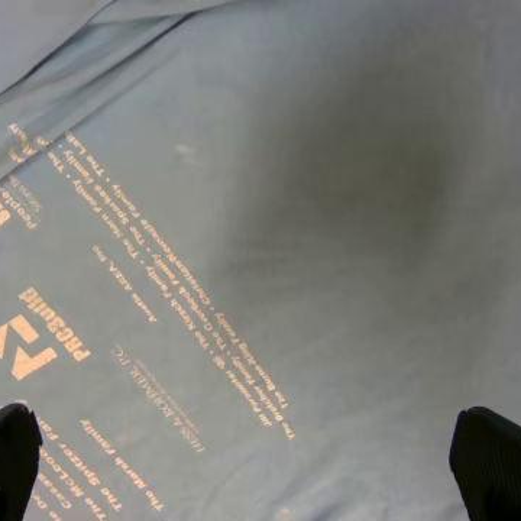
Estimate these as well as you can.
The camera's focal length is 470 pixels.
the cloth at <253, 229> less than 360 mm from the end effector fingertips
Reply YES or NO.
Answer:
YES
